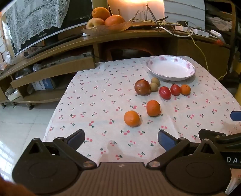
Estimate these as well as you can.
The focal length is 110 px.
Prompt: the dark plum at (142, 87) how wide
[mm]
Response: 44

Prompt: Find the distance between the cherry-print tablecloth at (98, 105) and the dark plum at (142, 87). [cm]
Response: 12.6

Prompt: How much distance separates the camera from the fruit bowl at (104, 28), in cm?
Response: 37.4

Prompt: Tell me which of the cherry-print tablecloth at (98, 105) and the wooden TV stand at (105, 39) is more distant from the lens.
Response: wooden TV stand

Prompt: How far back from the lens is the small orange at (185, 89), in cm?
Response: 27.2

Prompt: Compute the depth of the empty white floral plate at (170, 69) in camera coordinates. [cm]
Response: 38.2

